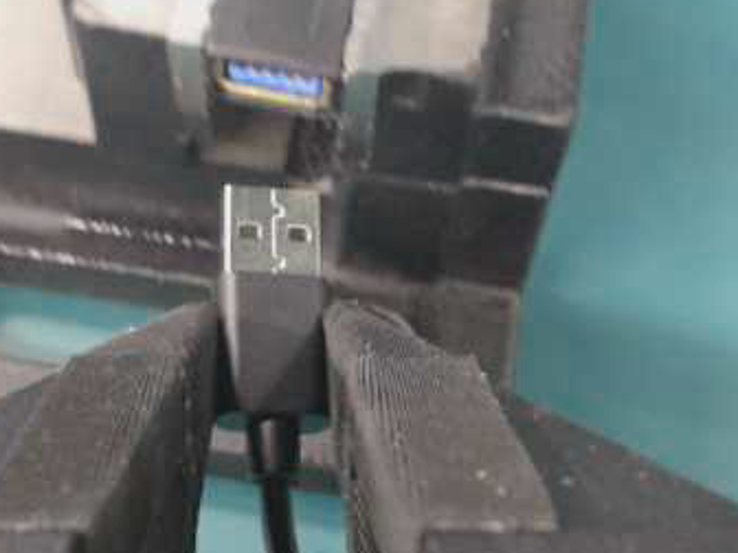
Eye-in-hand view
- Compute the norm of the vector from pixel (84, 446) to pixel (714, 143). (Unit: m) Leave out the unit.
= 0.176
- What's the as-the-crow-flies distance from pixel (359, 117) to the fixed female connector at pixel (277, 69)? (Unit: m) Leave out the unit.
= 0.014
- Along the viewing direction, how far away is the fixed female connector at pixel (277, 69)? (Unit: m) Leave out the unit.
= 0.181
